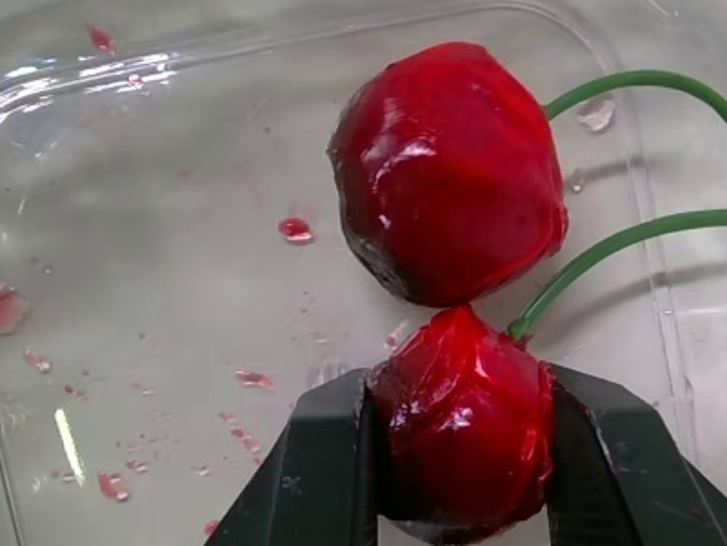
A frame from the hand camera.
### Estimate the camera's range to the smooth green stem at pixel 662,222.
Around 109 millimetres

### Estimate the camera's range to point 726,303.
Around 109 millimetres

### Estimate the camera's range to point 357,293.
Around 111 millimetres

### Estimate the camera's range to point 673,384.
Around 109 millimetres

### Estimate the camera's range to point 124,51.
Around 108 millimetres

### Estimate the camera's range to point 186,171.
Around 109 millimetres

